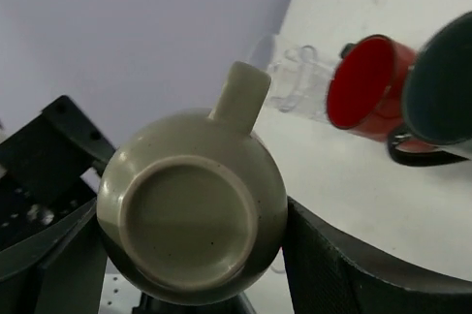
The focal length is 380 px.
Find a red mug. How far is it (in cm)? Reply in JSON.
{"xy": [362, 98], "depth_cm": 37.7}
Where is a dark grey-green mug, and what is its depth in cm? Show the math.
Location: (452, 90)
Edges: (443, 27), (443, 163)
Apparent size = 163 - 27 = 136 px
Actual size ~ 10.1 cm
Depth = focal length * actual size / apparent size = 380 * 10.1 / 136 = 28.2 cm
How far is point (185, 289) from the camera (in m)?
0.105
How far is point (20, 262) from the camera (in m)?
0.083
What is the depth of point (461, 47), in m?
0.258
